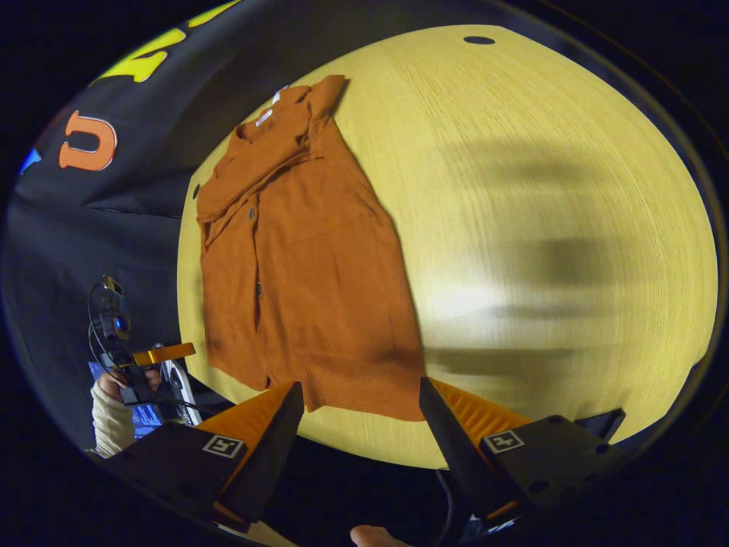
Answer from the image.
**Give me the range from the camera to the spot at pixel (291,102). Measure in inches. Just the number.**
12.9

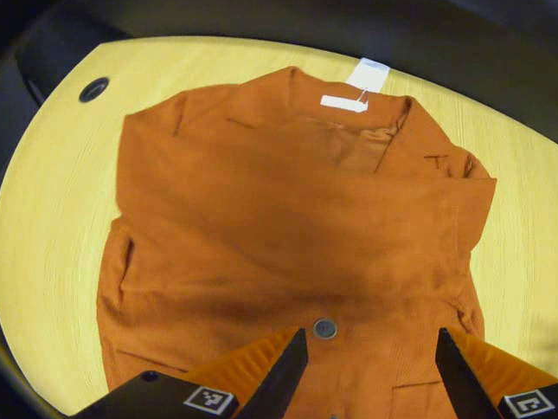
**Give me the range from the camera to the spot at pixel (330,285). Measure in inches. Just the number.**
10.4

